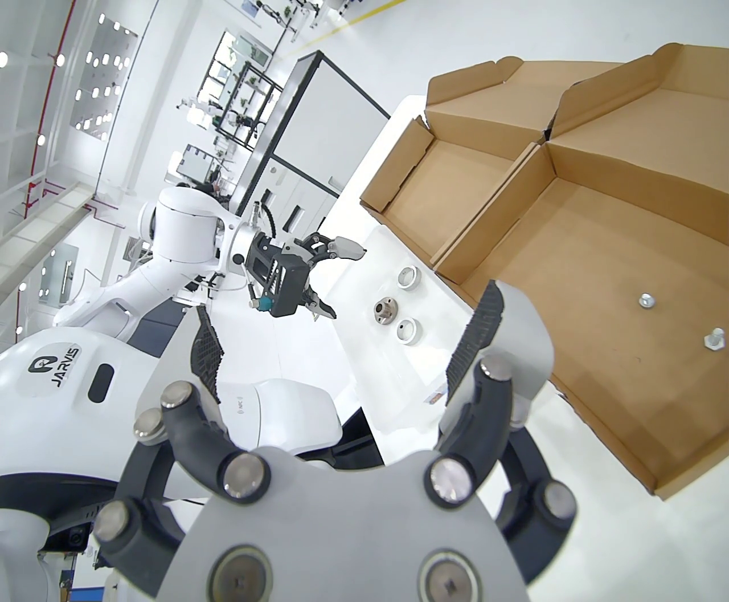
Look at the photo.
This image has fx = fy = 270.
Input: Range to the point at (375, 272)?
a. 61.8 centimeters
b. 249.6 centimeters
c. 124.2 centimeters
Output: a
Input: Which of the point at (152, 135) and the point at (445, 288) is at the front, depth-wise?
a. the point at (152, 135)
b. the point at (445, 288)
Output: b
Input: How far away from the viewer does the point at (451, 110) sit?
a. 25.7 centimeters
b. 97.9 centimeters
c. 50.2 centimeters
Output: c
Input: Relative to the camera, is the point at (591, 313) farther off than the point at (155, 334)?
a. No
b. Yes
Output: a
Input: Given 3 centimeters, is the point at (487, 415) nearer the camera than that?
a. No
b. Yes
Output: a
